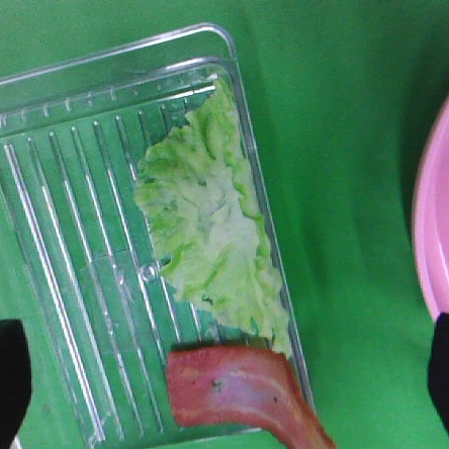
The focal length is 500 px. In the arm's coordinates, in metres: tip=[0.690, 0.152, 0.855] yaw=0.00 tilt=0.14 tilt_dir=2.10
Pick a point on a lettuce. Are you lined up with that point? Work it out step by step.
Lettuce: pixel (206, 228)
Where the gripper would land: (242, 227)
Error right in the picture ≈ -0.017 m
Error up in the picture ≈ -0.002 m
Picture right, in the arm's axes = (cos(yaw), sin(yaw)) = (cos(0.00), sin(0.00)) = (1.000, 0.000)
Picture up, in the arm's axes = (-sin(yaw), cos(yaw)) = (0.000, 1.000)
Move = error right · picture right + error up · picture up = -0.017 · (1.000, 0.000) + (-0.002) · (0.000, 1.000) = (-0.017, -0.002) m
New position = tip + move = (0.690, 0.152) + (-0.017, -0.002) = (0.673, 0.150) m
Distance to move = √((-0.017)² + (-0.002)²) = 0.017 m
Lined up (within 0.02 m)? 0.017 < 0.02, so yes
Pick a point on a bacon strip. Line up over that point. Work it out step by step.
Bacon strip: pixel (242, 388)
Where the gripper would land: (242, 227)
Error right in the picture ≈ 0.003 m
Error up in the picture ≈ -0.081 m
Picture right, in the arm's axes = (cos(yaw), sin(yaw)) = (cos(0.00), sin(0.00)) = (1.000, 0.000)
Picture up, in the arm's axes = (-sin(yaw), cos(yaw)) = (0.000, 1.000)
Move = error right · picture right + error up · picture up = 0.003 · (1.000, 0.000) + (-0.081) · (0.000, 1.000) = (0.003, -0.081) m
New position = tip + move = (0.690, 0.152) + (0.003, -0.081) = (0.693, 0.071) m
Distance to move = √(0.003² + (-0.081)²) = 0.081 m
Lined up to begin with (within 0.02 m)? 0.081 ≥ 0.02, so no
